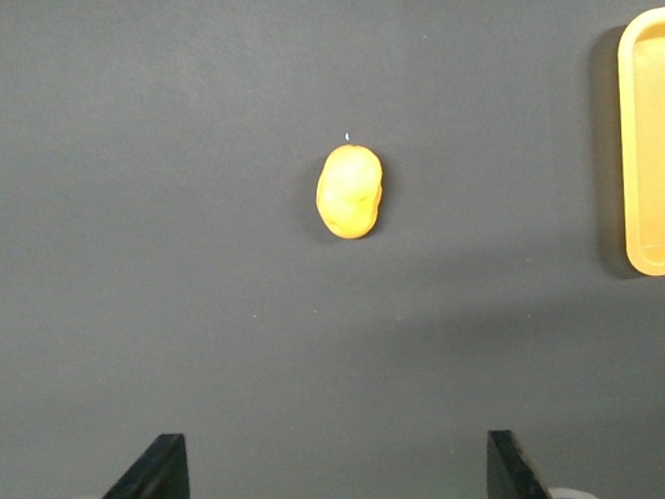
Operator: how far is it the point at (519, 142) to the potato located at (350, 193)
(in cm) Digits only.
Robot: 18.8
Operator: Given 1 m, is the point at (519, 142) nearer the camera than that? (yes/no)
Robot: yes
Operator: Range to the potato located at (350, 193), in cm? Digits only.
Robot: 48.7
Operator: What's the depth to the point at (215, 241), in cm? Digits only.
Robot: 55.4
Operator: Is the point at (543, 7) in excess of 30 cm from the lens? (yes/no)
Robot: yes
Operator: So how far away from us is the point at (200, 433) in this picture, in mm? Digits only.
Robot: 601
